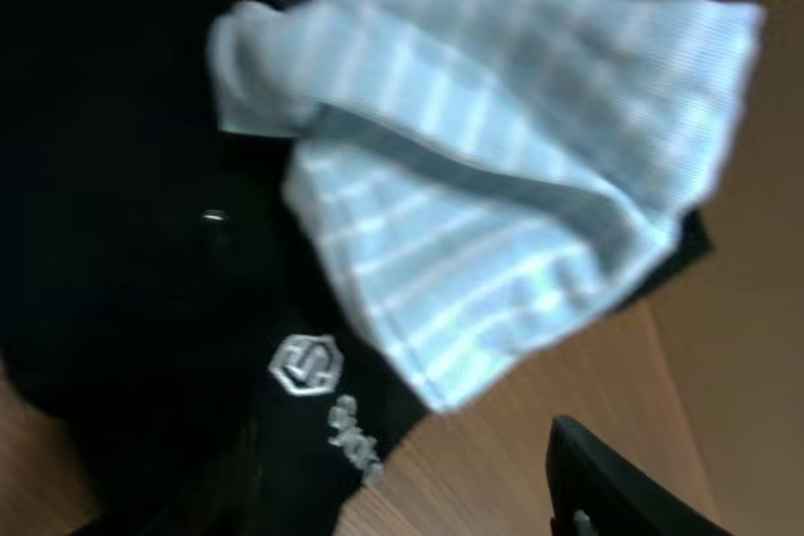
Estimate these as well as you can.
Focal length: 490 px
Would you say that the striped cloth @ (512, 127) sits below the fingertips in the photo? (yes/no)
No.

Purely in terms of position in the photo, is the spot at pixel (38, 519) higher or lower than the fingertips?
Lower.

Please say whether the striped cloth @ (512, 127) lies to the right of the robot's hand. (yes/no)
Yes.

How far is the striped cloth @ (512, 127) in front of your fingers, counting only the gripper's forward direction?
0.046 m.

